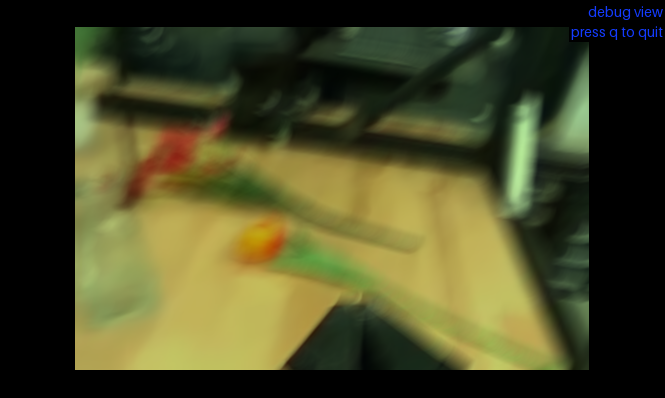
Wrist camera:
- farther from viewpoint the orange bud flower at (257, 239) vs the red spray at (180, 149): The red spray.
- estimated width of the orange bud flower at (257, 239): 4.3 cm.
